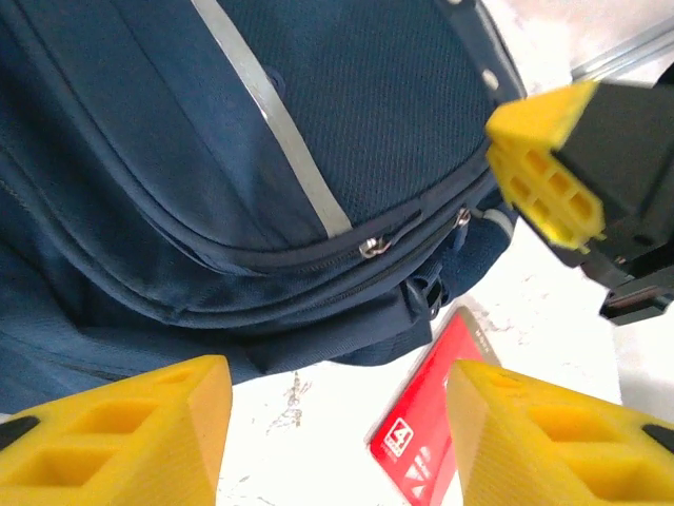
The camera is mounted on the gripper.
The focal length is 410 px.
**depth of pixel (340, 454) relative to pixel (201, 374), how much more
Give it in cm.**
19.2

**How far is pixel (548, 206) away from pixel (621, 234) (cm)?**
3.0

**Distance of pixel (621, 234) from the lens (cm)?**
14.4

